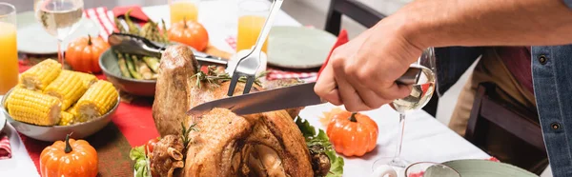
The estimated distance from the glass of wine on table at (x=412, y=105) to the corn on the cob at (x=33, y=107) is 0.63 meters.
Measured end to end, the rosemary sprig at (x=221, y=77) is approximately 0.11 meters.
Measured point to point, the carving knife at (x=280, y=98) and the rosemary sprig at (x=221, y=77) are 0.16 meters apart.
